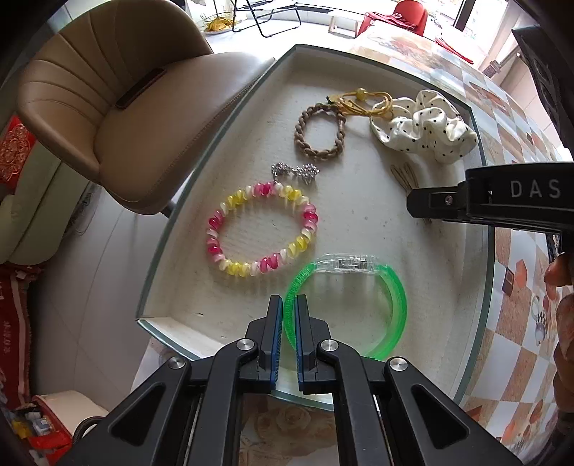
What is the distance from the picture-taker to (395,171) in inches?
6.15

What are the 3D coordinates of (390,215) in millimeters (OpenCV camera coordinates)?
(73, -21, 147)

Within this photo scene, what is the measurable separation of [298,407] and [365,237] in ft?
0.404

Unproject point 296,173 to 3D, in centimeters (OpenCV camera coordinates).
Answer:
(0.5, -5.2, 15.4)

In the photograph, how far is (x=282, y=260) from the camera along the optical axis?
0.132 meters

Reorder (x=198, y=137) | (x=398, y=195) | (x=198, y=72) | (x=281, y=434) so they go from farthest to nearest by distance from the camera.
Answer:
(x=198, y=72) > (x=198, y=137) > (x=398, y=195) > (x=281, y=434)

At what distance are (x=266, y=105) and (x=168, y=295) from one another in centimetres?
17.4

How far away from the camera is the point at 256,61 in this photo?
0.390m

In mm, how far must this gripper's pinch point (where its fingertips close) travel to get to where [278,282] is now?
15

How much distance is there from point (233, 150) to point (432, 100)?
179 millimetres

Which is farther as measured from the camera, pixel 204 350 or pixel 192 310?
pixel 192 310

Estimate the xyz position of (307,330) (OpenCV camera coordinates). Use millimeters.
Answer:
(7, 36, 88)

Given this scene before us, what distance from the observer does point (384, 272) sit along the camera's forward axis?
0.132 metres

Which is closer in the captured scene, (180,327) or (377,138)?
(180,327)

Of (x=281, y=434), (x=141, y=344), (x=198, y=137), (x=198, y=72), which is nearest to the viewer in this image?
(x=281, y=434)

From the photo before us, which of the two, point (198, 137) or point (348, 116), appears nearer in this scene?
point (348, 116)

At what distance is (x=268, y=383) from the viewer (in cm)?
6.4

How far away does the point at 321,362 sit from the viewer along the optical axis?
0.239 ft

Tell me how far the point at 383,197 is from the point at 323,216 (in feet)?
0.162

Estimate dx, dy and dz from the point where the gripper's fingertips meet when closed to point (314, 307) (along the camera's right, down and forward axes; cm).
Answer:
(1.6, 0.4, 0.3)

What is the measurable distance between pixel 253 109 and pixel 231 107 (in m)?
0.281

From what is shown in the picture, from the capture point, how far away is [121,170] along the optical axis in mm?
319

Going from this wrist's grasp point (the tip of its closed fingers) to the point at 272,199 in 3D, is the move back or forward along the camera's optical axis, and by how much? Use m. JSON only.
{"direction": "forward", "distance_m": 0.020}

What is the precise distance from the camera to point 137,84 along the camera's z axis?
38.7 centimetres

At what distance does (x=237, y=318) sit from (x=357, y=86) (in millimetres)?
246

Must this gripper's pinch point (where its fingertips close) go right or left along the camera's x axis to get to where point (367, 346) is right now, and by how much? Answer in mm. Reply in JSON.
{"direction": "right", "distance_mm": 51}

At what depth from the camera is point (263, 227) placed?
0.481 ft
